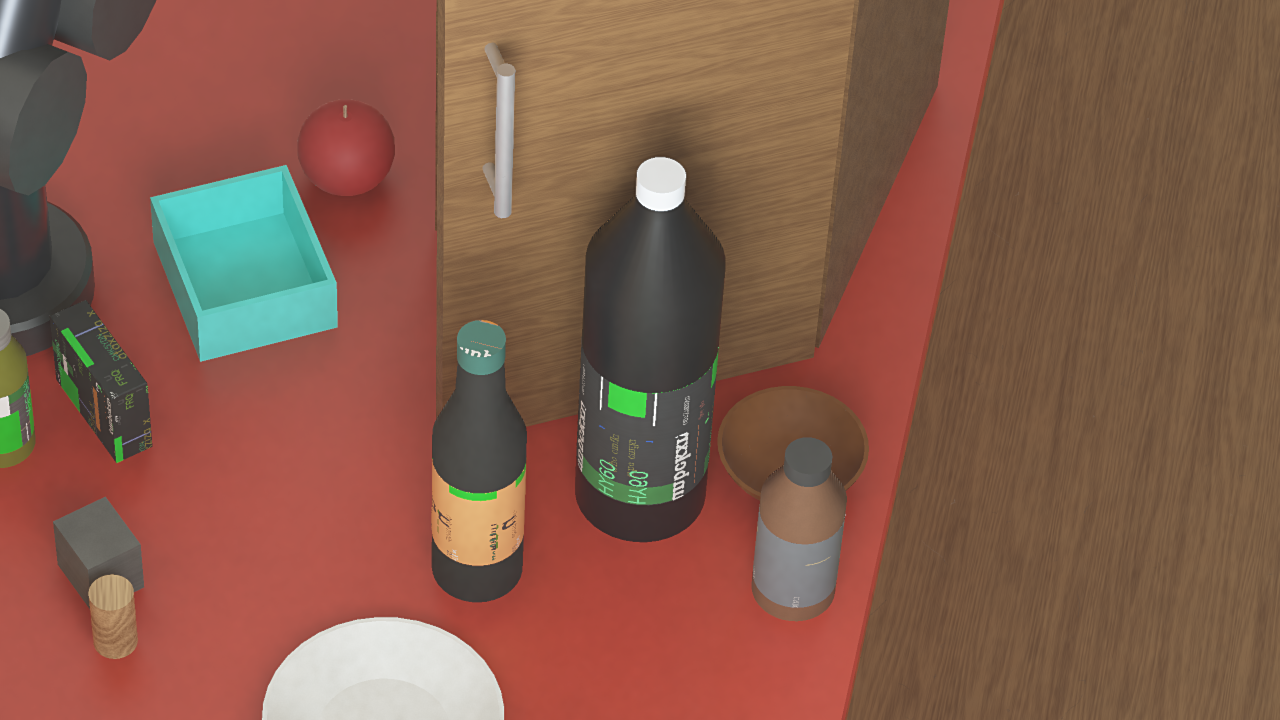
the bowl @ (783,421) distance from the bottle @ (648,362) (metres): 0.22
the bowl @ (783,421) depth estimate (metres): 2.78
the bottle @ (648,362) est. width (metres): 0.09
